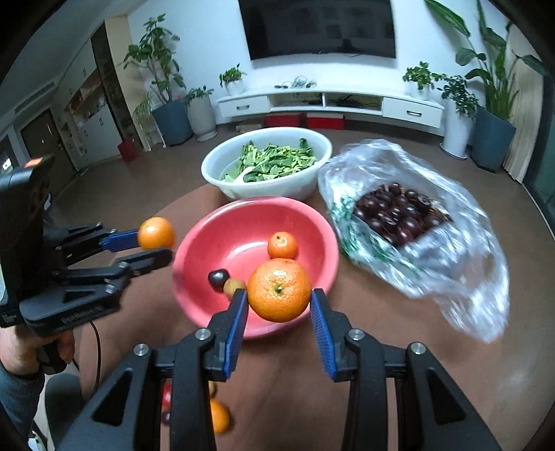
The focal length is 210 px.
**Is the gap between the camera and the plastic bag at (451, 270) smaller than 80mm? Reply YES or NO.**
NO.

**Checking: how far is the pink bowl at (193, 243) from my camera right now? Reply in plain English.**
The camera is separated from the pink bowl at (193, 243) by 262mm.

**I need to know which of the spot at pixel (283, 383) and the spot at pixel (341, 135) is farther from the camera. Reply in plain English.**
Looking at the spot at pixel (283, 383) and the spot at pixel (341, 135), the one further back is the spot at pixel (341, 135).

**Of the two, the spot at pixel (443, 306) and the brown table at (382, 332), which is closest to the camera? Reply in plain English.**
Out of the spot at pixel (443, 306) and the brown table at (382, 332), closest to the camera is the spot at pixel (443, 306).

